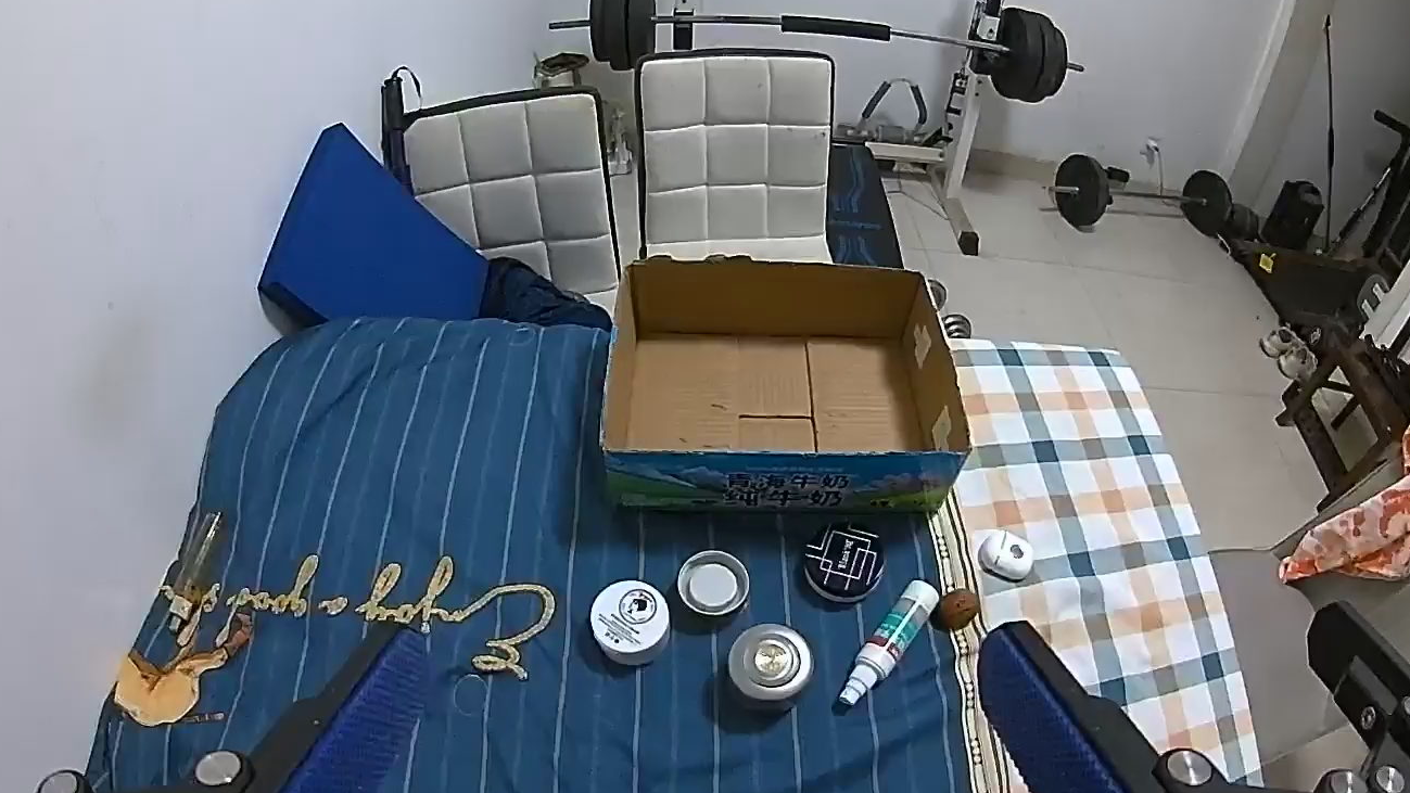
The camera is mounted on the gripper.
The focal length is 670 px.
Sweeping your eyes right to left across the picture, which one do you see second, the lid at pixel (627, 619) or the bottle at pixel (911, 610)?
the lid

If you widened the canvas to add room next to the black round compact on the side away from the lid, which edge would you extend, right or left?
right

